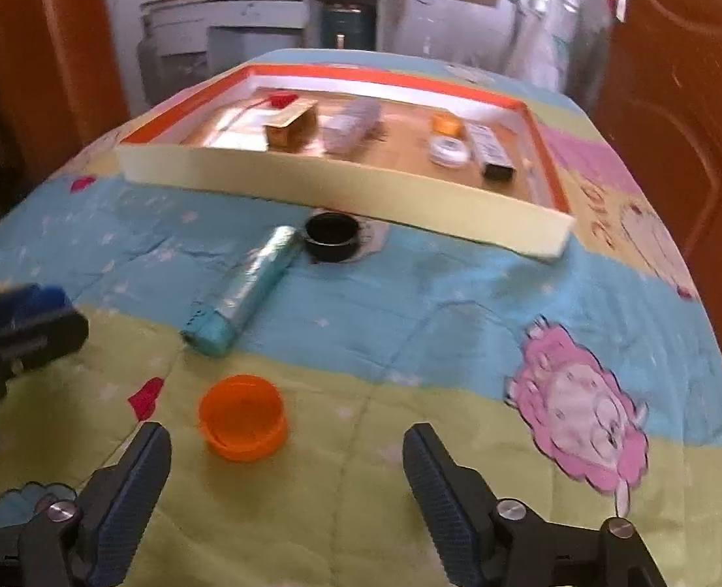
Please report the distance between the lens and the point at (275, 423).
12.8 centimeters.
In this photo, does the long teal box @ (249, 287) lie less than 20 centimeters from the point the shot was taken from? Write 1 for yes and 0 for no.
1
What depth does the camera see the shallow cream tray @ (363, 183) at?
21.9 centimeters.
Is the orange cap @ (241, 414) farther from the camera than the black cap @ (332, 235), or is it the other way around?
The black cap.
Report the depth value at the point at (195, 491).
11.6 centimeters.
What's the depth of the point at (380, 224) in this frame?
22.7 centimeters.
